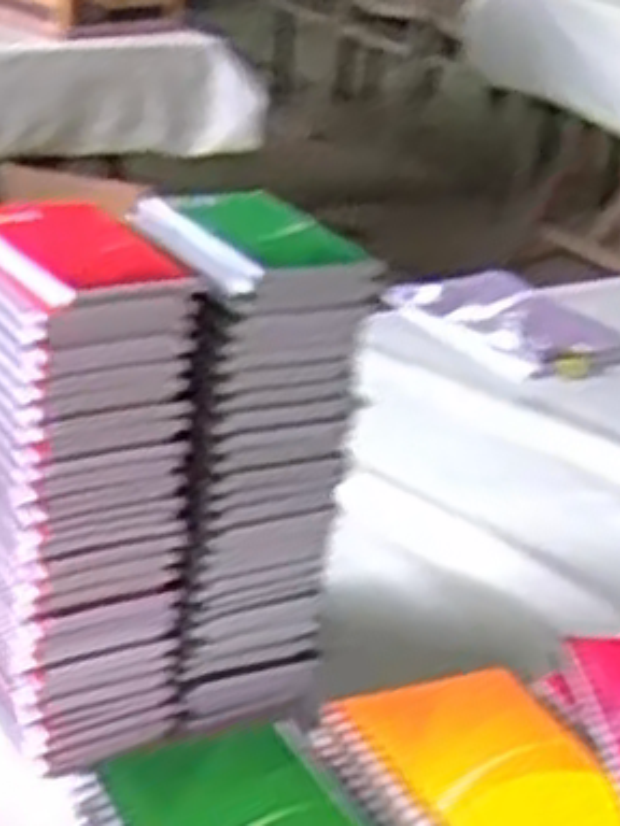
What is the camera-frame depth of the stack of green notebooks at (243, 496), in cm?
84.2
